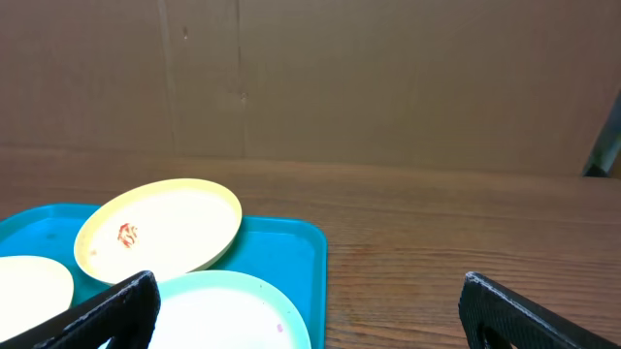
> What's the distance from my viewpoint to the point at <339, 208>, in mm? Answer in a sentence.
The point at <339, 208> is at a depth of 477 millimeters.
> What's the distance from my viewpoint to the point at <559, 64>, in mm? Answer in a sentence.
Measured from the camera, the point at <559, 64> is 516 millimeters away.
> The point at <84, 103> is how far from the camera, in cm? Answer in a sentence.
The estimated depth of the point at <84, 103> from the camera is 62.8 centimeters.
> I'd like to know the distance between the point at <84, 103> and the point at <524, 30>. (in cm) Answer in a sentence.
The Euclidean distance from the point at <84, 103> to the point at <524, 30> measures 81.2 centimeters.
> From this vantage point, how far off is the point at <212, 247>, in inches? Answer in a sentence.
The depth of the point at <212, 247> is 14.6 inches.
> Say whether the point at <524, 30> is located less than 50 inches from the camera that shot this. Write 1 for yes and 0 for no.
1
